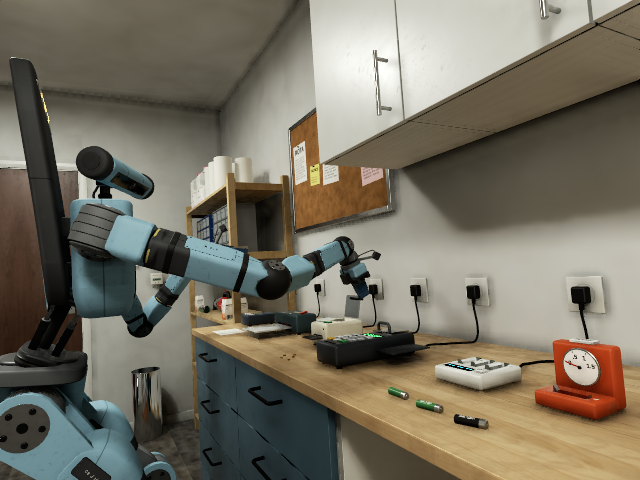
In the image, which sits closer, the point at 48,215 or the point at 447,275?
the point at 48,215

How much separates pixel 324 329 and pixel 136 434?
2.430 meters

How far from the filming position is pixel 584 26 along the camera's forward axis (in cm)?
67.0

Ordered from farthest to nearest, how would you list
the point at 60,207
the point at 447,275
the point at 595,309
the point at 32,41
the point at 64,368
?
the point at 32,41 > the point at 447,275 > the point at 60,207 > the point at 64,368 > the point at 595,309

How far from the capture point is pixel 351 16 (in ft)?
4.118

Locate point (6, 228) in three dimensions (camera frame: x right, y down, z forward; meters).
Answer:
(-2.203, -0.081, 3.010)

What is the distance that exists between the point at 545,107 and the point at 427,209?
1.712 ft

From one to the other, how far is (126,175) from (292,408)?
0.788 m

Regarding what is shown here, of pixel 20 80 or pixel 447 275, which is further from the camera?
pixel 447 275

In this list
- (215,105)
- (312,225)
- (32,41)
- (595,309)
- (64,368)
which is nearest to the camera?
(595,309)

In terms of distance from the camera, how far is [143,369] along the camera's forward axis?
3243 millimetres

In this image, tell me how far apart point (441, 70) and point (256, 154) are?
2.170 metres

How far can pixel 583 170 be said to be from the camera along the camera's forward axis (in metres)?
1.002

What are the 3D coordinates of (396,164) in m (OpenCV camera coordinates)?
(0.272, -0.269, 1.525)

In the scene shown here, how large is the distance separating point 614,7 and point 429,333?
1080 millimetres

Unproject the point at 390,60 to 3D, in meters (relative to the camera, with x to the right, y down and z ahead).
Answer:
(0.181, -0.460, 1.098)

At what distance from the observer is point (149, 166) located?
11.440 ft

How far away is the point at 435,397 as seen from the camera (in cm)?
78.8

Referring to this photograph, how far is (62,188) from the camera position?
3.190 metres

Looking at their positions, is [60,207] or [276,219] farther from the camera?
[276,219]

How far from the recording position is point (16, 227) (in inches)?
119.59

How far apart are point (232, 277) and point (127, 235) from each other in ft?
0.842

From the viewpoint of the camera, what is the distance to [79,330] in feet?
10.373
